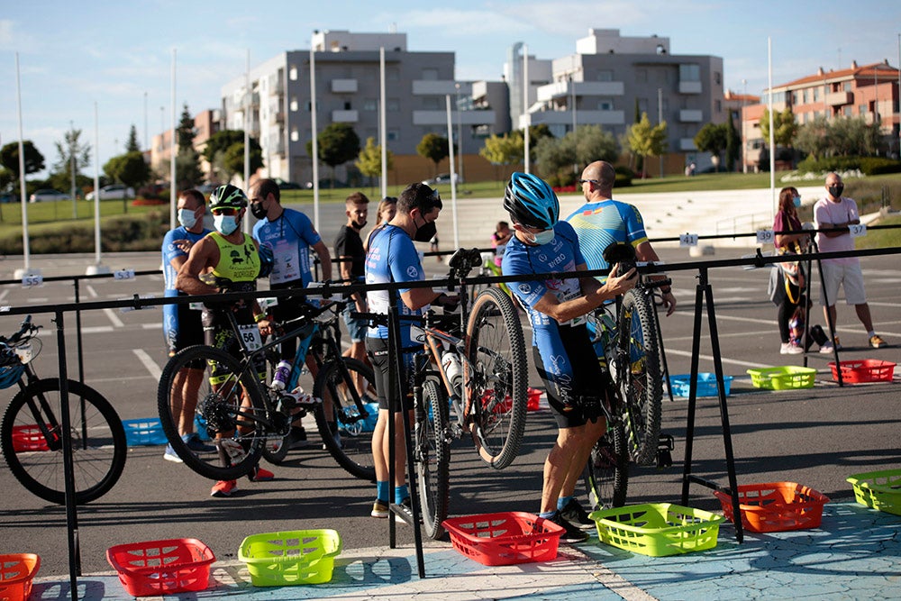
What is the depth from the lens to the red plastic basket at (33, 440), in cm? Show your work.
Opposite edges: (12, 441), (47, 442)
Physical size parallel to the image plane: about 25.7 cm
Size in the image = sqrt((47 - 12)^2 + (442 - 441)^2) = 35 px
Focal length: about 1070 px
Depth = focal length * physical size / size in the image = 1070 * 25.7 / 35 = 785.7 cm
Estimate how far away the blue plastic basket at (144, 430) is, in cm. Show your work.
Opposite edges: (125, 433), (163, 431)
Physical size parallel to the image plane: about 32.9 cm
Size in the image = sqrt((163 - 125)^2 + (433 - 431)^2) = 38 px
Depth = focal length * physical size / size in the image = 1070 * 32.9 / 38 = 926.4 cm
